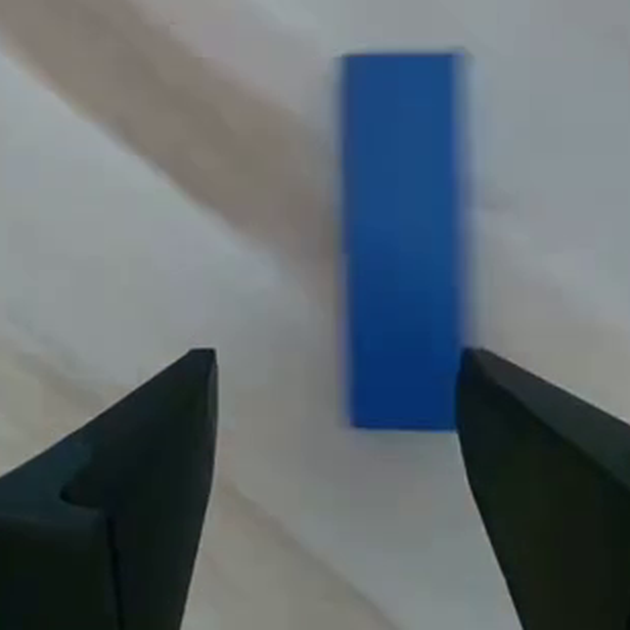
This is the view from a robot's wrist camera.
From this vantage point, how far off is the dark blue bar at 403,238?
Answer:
0.128 metres.
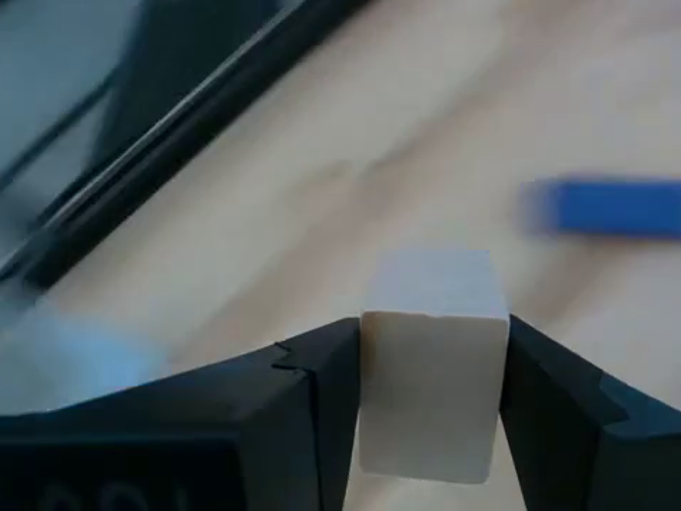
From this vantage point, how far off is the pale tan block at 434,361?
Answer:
0.093 metres.
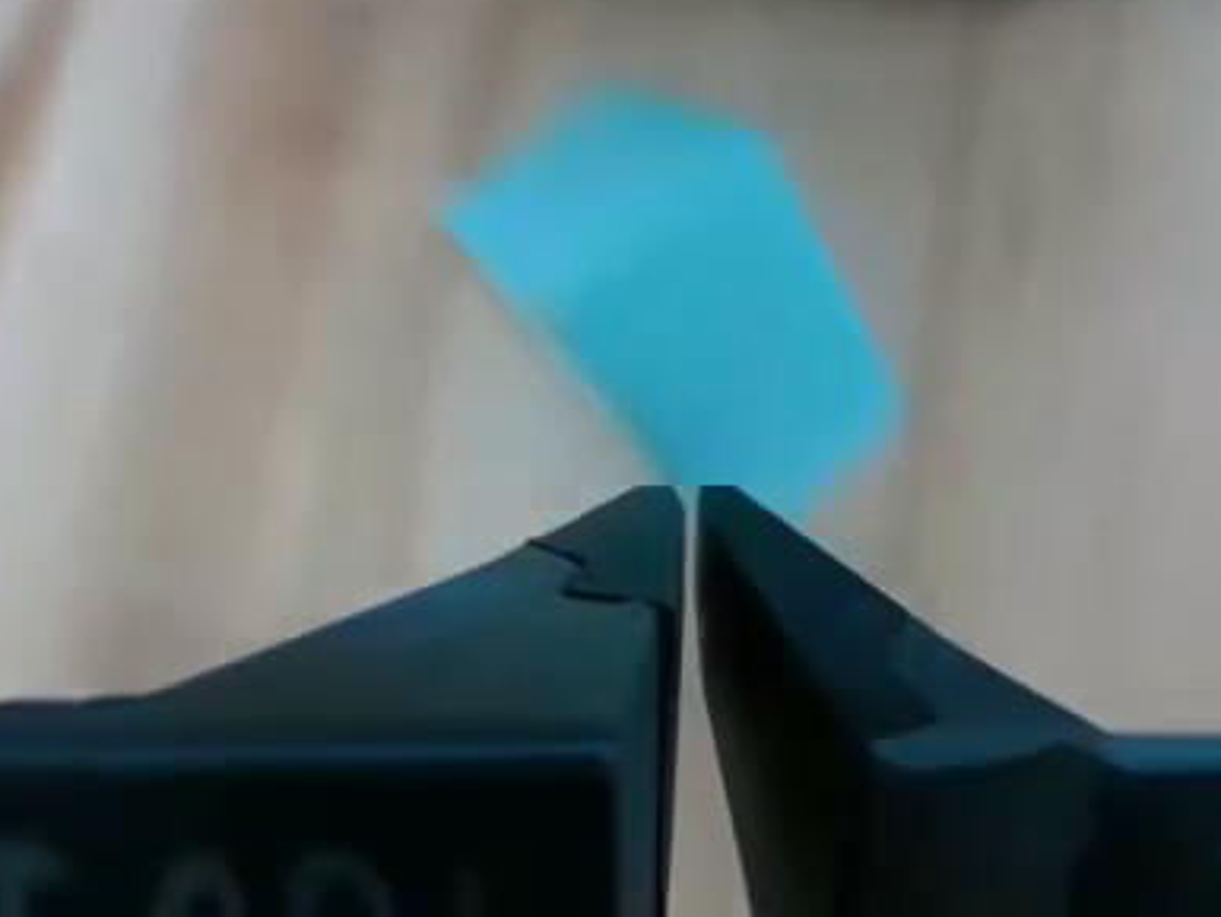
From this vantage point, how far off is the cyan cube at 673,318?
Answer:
0.124 metres.
